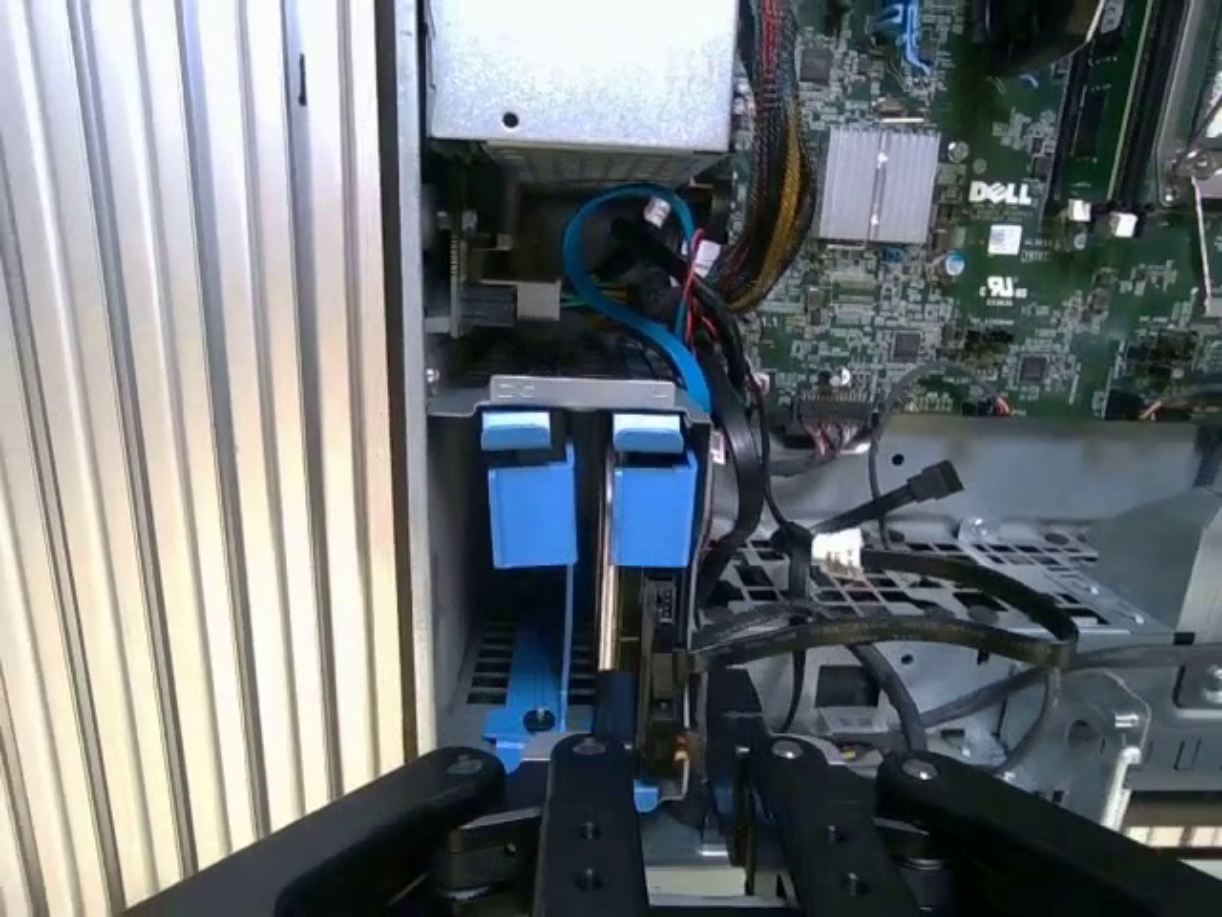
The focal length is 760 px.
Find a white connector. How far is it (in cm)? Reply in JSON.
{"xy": [833, 553], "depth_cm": 20.6}
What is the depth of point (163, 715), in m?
0.37
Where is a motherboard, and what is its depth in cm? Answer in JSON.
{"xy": [1024, 256], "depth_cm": 30.9}
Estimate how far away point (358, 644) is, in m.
0.36
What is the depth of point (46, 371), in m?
0.32
